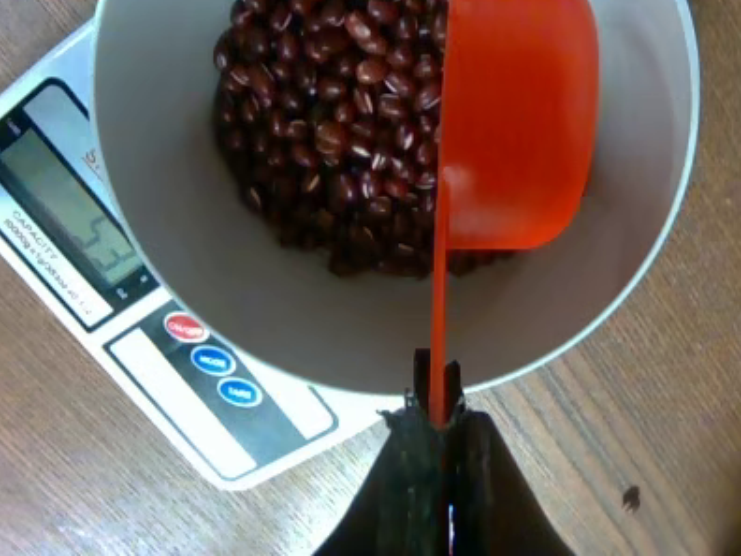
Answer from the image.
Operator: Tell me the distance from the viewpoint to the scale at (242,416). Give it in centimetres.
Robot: 21.2 centimetres
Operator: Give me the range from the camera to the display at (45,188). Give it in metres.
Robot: 0.190 metres
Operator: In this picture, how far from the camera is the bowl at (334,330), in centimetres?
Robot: 15.1 centimetres
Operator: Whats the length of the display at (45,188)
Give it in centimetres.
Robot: 5.3 centimetres
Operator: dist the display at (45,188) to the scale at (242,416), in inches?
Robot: 3.9 inches
